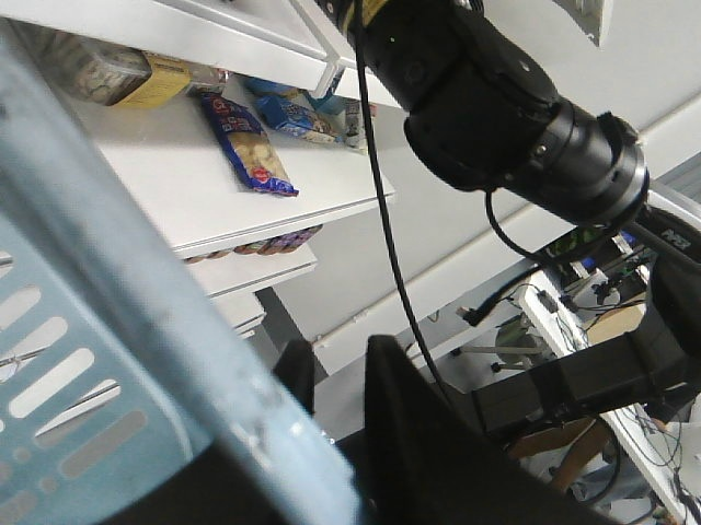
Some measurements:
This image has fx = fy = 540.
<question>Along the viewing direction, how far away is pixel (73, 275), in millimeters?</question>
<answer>71 millimeters.</answer>
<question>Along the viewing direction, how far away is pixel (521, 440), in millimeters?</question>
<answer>552 millimeters.</answer>
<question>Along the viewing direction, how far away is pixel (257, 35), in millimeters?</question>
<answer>419 millimeters.</answer>
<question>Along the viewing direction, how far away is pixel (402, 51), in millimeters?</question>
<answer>291 millimeters.</answer>
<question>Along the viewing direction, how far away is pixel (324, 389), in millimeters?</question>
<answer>2122 millimeters.</answer>
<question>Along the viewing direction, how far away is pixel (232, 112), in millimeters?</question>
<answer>929 millimeters.</answer>
